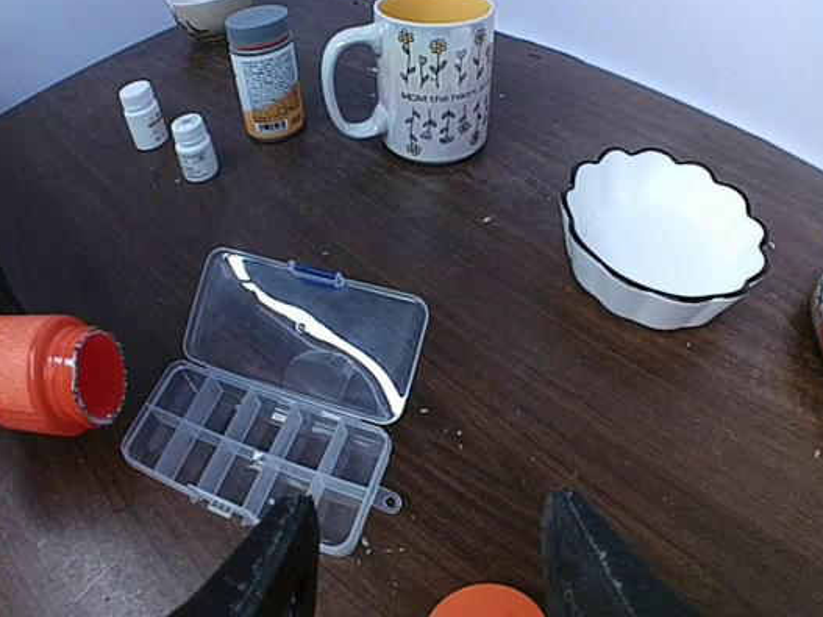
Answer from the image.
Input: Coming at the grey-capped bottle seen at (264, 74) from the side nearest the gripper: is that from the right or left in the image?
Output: right
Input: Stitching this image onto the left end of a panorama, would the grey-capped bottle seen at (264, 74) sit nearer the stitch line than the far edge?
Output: no
